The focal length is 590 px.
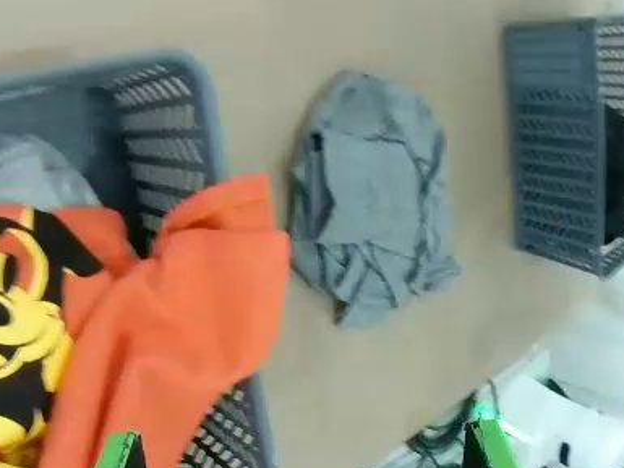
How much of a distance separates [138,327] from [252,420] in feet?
0.35

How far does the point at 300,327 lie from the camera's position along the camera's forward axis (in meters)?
0.53

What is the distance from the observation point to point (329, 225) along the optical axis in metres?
0.47

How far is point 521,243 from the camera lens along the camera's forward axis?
0.71 metres

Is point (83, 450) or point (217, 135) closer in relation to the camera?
point (83, 450)

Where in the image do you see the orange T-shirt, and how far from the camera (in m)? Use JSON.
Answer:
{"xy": [8, 353], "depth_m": 0.224}

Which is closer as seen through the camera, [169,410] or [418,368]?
[169,410]

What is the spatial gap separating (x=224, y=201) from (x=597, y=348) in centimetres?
176.0

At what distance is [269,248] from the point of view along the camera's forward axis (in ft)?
1.03

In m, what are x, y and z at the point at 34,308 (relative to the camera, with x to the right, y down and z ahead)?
(-0.125, 0.033, 0.245)

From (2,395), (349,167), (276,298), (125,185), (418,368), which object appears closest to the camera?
(2,395)

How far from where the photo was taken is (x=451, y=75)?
1.932 feet

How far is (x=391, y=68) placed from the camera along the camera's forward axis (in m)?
0.54

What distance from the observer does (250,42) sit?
44.3 cm

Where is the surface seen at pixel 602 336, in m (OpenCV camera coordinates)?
(0.931, 0.317, 1.708)

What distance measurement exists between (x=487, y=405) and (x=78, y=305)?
87.9cm

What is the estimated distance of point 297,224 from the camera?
48.5 centimetres

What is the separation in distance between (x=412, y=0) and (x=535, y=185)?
266 mm
